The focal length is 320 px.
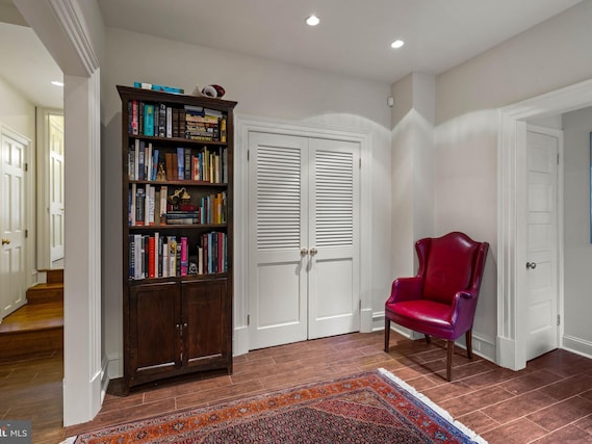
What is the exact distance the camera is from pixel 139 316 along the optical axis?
234 centimetres

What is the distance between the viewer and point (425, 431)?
1952 mm

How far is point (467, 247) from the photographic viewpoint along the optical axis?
9.83 feet

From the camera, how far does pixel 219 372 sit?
2653mm

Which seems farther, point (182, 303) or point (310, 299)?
point (310, 299)

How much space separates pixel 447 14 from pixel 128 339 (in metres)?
3.35

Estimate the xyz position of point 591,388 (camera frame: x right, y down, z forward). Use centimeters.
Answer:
(221, 124, 245)

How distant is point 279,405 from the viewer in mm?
2213

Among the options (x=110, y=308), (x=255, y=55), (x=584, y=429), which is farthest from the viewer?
(x=255, y=55)

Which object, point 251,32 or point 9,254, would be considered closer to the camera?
point 251,32

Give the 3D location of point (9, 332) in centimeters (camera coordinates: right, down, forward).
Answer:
(-260, 100, 291)

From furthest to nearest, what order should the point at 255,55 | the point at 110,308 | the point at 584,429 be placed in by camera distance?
the point at 255,55
the point at 110,308
the point at 584,429

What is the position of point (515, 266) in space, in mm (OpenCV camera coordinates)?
(1850, 378, 2760)

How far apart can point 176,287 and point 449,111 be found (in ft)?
10.2

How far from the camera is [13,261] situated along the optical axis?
3449mm

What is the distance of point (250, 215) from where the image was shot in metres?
3.07

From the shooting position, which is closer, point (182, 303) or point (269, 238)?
point (182, 303)

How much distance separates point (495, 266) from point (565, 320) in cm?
109

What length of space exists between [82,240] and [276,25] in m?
2.13

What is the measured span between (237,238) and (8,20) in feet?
7.59

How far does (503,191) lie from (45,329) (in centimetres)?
435

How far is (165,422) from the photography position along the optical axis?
2.01 m

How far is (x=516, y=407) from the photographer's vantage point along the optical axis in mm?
2213
